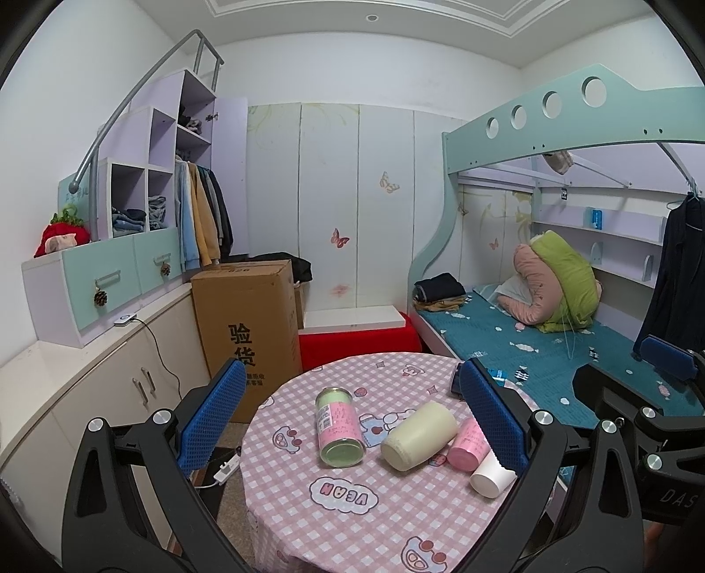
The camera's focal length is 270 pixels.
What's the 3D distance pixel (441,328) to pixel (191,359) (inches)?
51.4 in.
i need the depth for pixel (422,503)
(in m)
0.268 m.
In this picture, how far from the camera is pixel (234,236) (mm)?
1648 mm.
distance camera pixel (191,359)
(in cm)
103.4 cm.
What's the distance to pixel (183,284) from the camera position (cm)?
117.1 cm.
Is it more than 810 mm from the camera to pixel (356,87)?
Yep.
